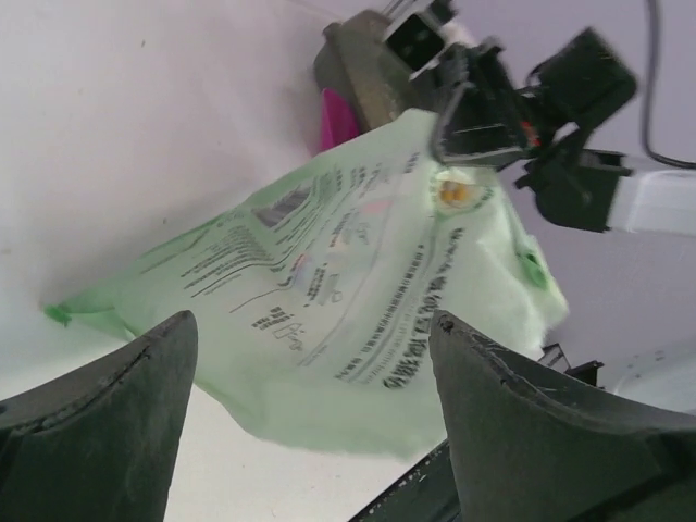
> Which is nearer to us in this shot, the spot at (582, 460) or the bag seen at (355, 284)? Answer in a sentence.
For the spot at (582, 460) versus the bag seen at (355, 284), closer to the camera is the spot at (582, 460).
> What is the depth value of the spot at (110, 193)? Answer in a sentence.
The estimated depth of the spot at (110, 193) from the camera is 14.9 inches.
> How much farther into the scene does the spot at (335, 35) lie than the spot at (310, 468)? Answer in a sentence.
The difference in camera distance, the spot at (335, 35) minus the spot at (310, 468), is 10.7 inches.
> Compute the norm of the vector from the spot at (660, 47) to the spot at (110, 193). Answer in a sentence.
The estimated distance from the spot at (110, 193) to the spot at (660, 47) is 30.8 inches.
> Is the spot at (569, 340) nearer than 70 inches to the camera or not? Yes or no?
Yes.
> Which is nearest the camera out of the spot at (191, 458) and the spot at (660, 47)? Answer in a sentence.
Of the spot at (191, 458) and the spot at (660, 47), the camera is closer to the spot at (191, 458).
